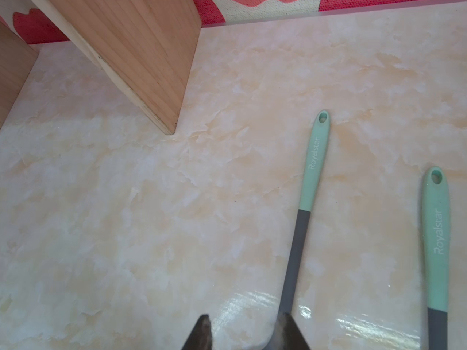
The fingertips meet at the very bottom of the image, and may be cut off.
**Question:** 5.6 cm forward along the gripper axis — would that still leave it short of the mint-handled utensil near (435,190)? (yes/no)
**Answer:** yes

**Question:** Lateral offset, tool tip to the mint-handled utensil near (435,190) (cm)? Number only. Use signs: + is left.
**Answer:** -16.5

